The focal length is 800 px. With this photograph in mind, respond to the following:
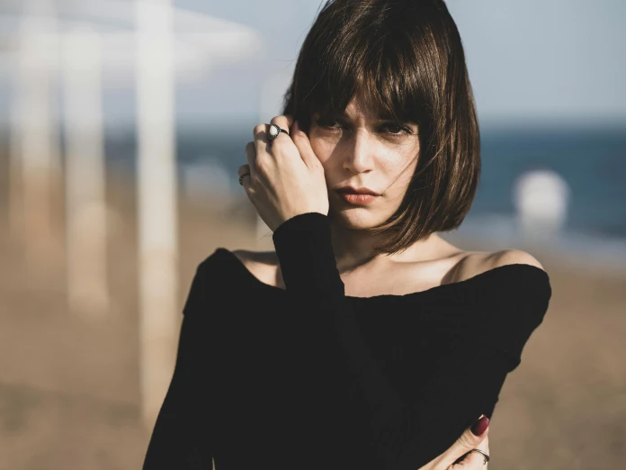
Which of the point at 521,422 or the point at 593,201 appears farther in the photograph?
the point at 593,201

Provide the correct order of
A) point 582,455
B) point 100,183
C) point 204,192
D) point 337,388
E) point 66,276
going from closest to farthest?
point 337,388
point 582,455
point 66,276
point 100,183
point 204,192

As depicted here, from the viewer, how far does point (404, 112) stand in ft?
6.24

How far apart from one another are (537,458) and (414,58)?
6.78 metres

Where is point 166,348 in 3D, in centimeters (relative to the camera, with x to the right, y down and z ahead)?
(-138, 108, 762)

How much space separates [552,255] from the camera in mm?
21754

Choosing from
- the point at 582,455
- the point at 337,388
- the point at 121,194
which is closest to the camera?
the point at 337,388

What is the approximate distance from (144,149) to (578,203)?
31550mm

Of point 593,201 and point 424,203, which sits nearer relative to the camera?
point 424,203

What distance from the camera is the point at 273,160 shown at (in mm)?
1986

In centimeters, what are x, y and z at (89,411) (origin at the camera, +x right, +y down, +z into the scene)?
(-241, 189, 865)

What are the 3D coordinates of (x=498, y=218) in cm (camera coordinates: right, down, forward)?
(733, -66, 3174)

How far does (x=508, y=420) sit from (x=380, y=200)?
724 cm

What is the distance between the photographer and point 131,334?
11.5m

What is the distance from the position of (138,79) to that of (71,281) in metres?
7.71

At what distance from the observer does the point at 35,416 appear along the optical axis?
27.7 feet

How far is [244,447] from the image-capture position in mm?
2025

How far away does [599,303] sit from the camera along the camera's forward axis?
1480 cm

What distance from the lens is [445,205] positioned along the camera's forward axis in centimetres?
208

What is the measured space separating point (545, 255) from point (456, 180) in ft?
67.0

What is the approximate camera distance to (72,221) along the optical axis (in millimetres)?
12904

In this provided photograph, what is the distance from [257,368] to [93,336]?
969cm

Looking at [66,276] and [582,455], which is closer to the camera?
[582,455]
